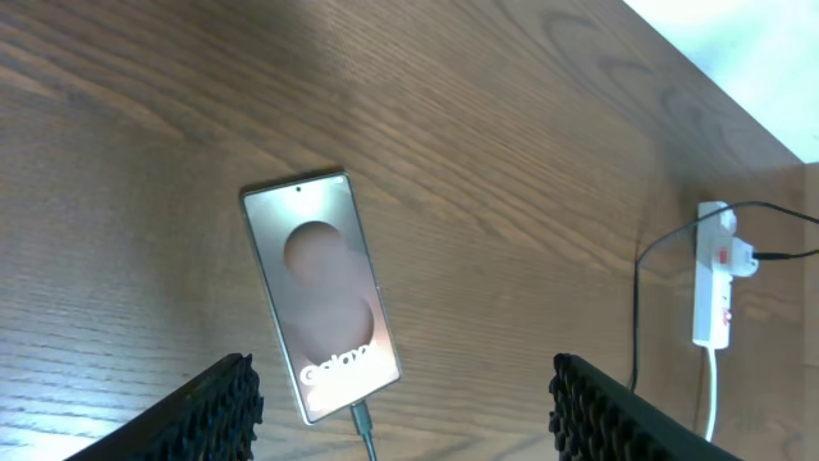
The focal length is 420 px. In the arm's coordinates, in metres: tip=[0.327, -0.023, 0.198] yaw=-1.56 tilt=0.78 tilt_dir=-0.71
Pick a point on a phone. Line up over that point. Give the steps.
Phone: at (302, 219)
Where the gripper would land: (237, 309)
Error right in the picture ≈ 0.037 m
Error up in the picture ≈ 0.061 m
Picture right, in the arm's axes = (cos(yaw), sin(yaw)) = (cos(-1.56), sin(-1.56)) = (0.011, -1.000)
Picture up, in the arm's axes = (-sin(yaw), cos(yaw)) = (1.000, 0.011)
Move = error right * picture right + error up * picture up = 0.037 * (0.011, -1.000) + 0.061 * (1.000, 0.011) = (0.061, -0.036) m
Goal = tip + move = (0.327, -0.023) + (0.061, -0.036) = (0.388, -0.059) m
Distance to move = sqrt(0.061^2 + (-0.036)^2) = 0.071 m
Lined up to begin with (within 0.02 m)? 0.071 >= 0.02, so no
